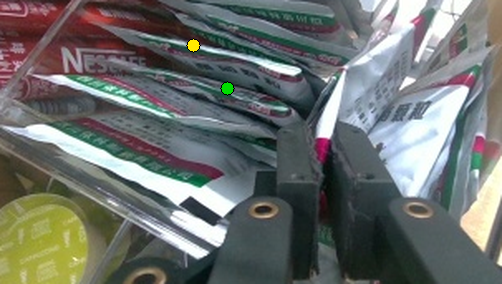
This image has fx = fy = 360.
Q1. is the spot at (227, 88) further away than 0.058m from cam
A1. Yes.

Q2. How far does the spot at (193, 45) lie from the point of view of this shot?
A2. 0.12m.

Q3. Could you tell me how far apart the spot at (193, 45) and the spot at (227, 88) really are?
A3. 0.02m.

